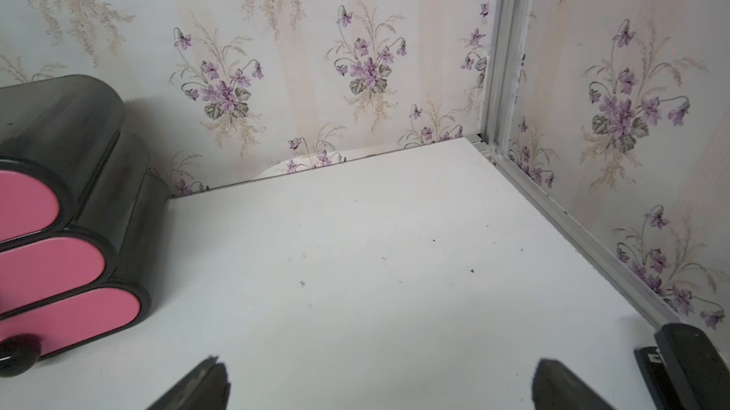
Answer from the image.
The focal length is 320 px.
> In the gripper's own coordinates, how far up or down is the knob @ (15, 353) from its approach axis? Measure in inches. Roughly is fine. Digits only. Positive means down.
6
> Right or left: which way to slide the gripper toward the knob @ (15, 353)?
left
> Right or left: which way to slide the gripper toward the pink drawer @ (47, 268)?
left
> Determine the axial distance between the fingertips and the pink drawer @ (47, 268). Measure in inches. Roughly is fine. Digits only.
5
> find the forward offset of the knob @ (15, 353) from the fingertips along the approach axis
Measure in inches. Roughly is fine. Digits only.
5
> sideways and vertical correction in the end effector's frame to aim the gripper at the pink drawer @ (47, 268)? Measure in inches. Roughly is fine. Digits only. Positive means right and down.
[-10, 3]
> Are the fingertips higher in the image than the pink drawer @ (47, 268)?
no
